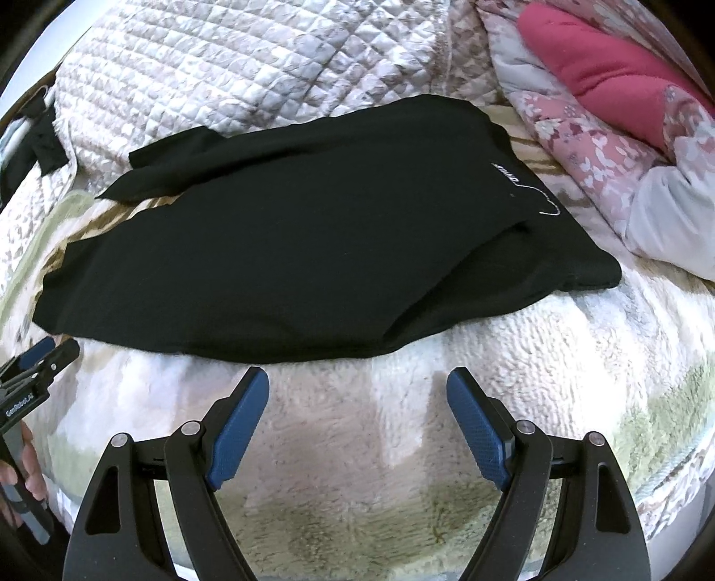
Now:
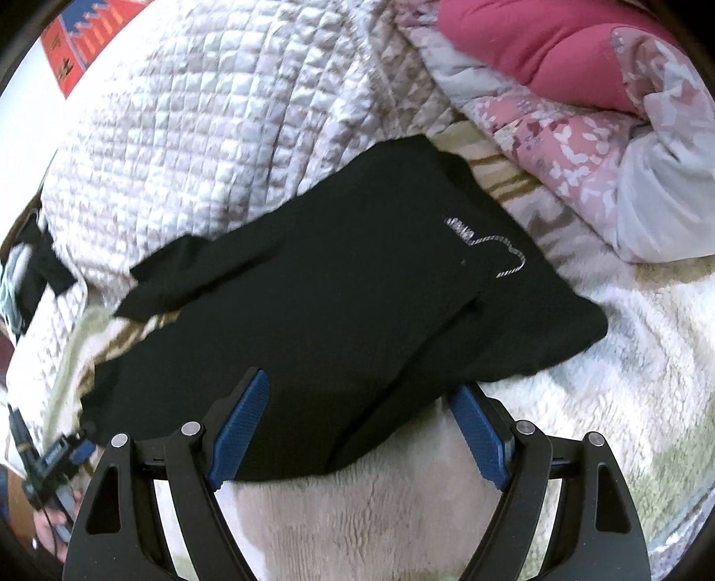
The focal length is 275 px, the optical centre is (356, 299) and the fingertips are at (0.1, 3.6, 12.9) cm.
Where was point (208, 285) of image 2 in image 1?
[226, 168]
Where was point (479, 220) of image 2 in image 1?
[520, 175]
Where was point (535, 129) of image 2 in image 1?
[575, 130]
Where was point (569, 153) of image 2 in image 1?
[601, 156]
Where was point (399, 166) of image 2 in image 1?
[448, 116]
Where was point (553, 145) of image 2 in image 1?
[588, 146]
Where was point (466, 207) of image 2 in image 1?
[508, 163]
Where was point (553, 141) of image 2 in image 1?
[590, 143]
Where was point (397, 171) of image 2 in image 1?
[448, 117]
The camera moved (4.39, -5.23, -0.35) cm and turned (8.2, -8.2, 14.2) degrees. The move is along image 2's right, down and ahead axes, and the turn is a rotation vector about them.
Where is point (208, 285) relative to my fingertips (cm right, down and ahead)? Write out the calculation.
Match in image 1: (226, 168)
Lens distortion: too large to triangulate
Estimated depth ≈ 28.0 cm
Right of the camera ≈ -16.7 cm
Down from the camera ≈ -1.6 cm
From the fingertips = (right, down, depth) − fingertips = (-16.7, -1.6, 28.0) − (0.1, 3.6, 12.9) = (-16.8, -5.2, 15.1) cm
Between the fingers? no
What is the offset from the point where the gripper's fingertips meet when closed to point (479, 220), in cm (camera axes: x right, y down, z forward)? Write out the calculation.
Match in image 1: (520, 175)
Lens distortion: too large to triangulate
Estimated depth ≈ 17.3 cm
Right of the camera ≈ 8.6 cm
Down from the camera ≈ -5.5 cm
From the fingertips = (right, down, depth) − fingertips = (8.6, -5.5, 17.3) − (0.1, 3.6, 12.9) = (8.5, -9.1, 4.4) cm
Between the fingers? no
